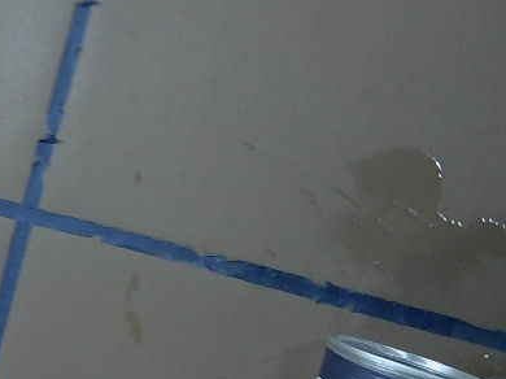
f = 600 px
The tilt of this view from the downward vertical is 9 degrees.
